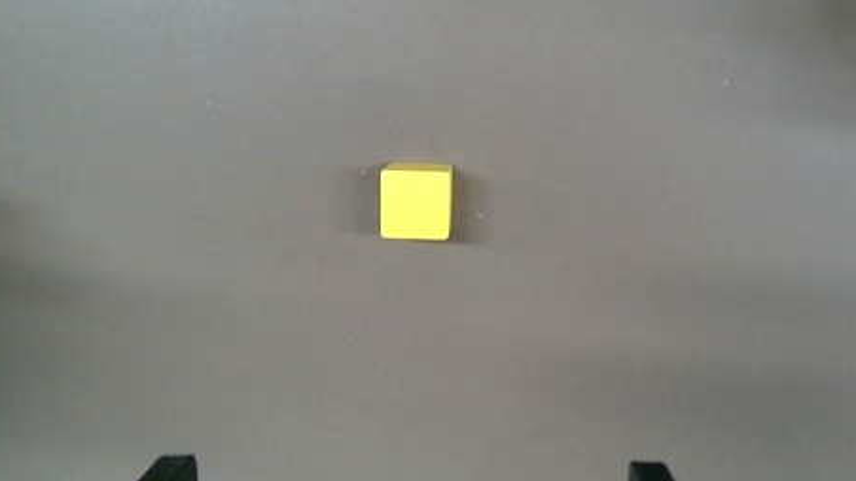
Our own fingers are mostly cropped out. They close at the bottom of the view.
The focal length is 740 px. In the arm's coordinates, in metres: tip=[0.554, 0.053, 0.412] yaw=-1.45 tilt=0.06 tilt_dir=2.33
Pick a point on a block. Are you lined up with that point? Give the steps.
Block: at (415, 203)
Going straight down, the gripper lands at: (473, 210)
Gap right in the picture ≈ -0.040 m
Gap up in the picture ≈ 0.012 m
Picture right, in the arm's axes = (cos(yaw), sin(yaw)) = (cos(-1.45), sin(-1.45)) = (0.121, -0.993)
Picture up, in the arm's axes = (-sin(yaw), cos(yaw)) = (0.993, 0.121)
Move = gap right × picture right + gap up × picture up = -0.040 × (0.121, -0.993) + 0.012 × (0.993, 0.121) = (0.007, 0.041) m
Target = tip + move = (0.554, 0.053) + (0.007, 0.041) = (0.561, 0.094) m
Distance to move = √(0.007² + 0.041²) = 0.042 m
Lined up (within 0.02 m)? 0.042 ≥ 0.02, so no
